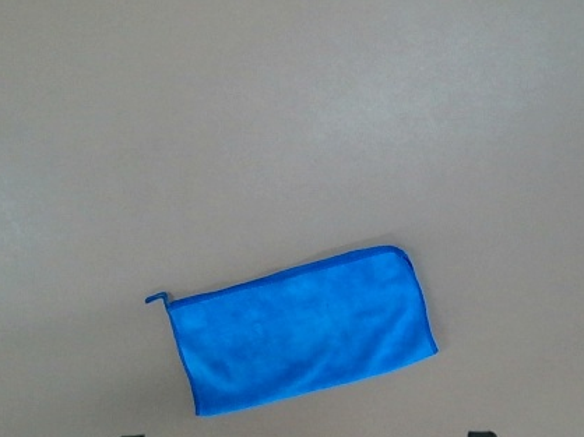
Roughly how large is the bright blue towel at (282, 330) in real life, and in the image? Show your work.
Actual size ≈ 29.5 cm
Endpoints: (180, 356), (422, 296)
Apparent size = sqrt((422 - 180)^2 + (356 - 296)^2) = 249 px
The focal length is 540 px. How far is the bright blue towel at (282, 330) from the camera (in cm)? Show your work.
Depth = focal length * actual size / apparent size = 540 * 29.5 / 249 = 64.0 cm
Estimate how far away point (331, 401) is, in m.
0.652
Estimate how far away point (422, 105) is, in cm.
60.3
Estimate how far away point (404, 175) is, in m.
0.614
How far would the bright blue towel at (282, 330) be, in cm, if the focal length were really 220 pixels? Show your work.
Depth = focal length * actual size / apparent size = 220 * 29.5 / 249 = 26.1 cm
